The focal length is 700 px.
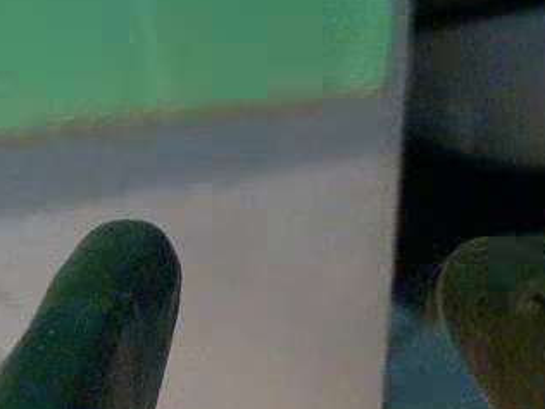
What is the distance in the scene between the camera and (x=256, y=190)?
0.283 metres

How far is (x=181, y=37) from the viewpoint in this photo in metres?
0.230

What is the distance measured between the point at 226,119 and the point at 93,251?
0.172 meters

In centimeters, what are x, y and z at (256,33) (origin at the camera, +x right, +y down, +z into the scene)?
(-0.6, -5.7, 23.2)

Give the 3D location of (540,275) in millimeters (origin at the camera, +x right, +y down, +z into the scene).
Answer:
(32, 8, 82)

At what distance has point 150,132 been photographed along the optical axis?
260 millimetres

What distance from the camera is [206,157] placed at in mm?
270

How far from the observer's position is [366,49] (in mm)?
240

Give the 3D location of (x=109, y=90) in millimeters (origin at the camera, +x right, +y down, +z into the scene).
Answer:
(-57, -40, 240)

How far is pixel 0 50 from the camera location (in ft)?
0.748

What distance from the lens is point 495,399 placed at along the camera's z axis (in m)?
0.091

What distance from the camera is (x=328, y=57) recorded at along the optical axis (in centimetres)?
24.0

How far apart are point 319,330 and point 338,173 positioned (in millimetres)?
100

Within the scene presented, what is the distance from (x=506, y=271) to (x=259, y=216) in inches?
8.18

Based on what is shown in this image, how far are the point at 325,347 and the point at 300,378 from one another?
0.028 metres

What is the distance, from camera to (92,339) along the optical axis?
68mm
